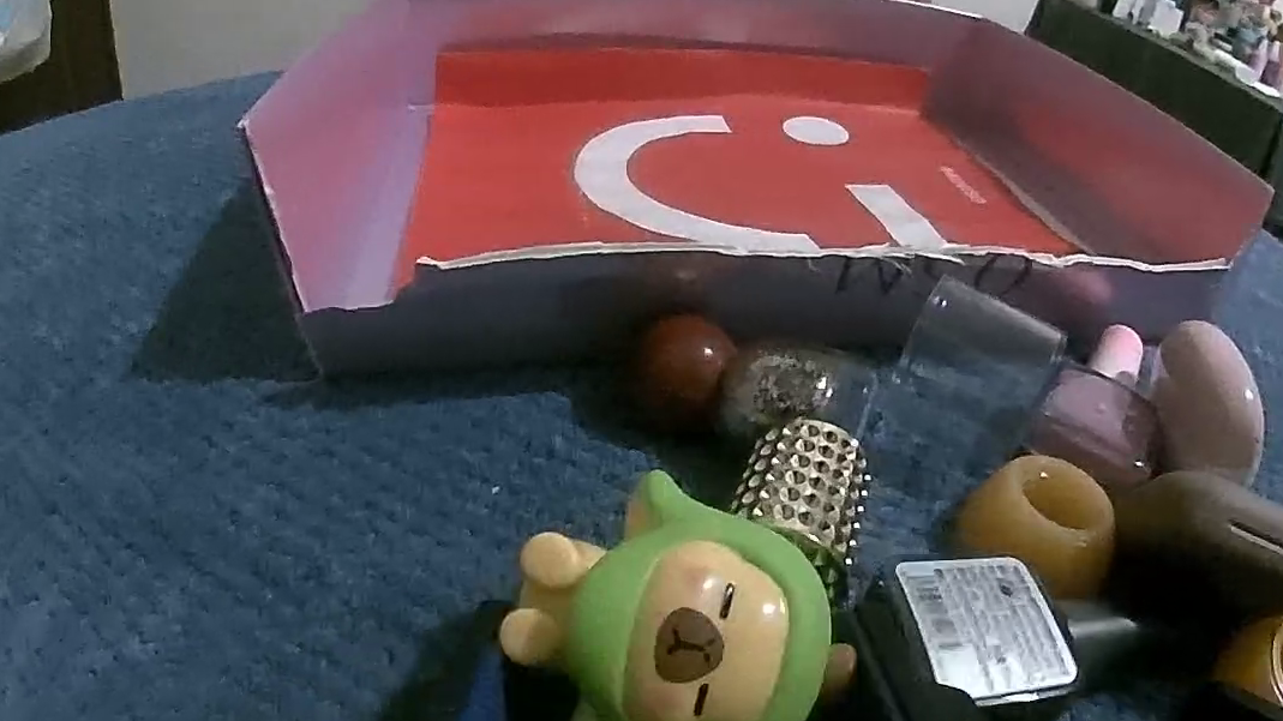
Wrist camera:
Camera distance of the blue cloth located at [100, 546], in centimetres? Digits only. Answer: 12.4
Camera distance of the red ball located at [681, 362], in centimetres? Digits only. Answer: 15.6
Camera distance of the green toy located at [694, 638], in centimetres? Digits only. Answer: 9.4
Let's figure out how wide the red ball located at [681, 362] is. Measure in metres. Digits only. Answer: 0.019
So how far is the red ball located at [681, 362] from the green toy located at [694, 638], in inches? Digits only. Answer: 2.9
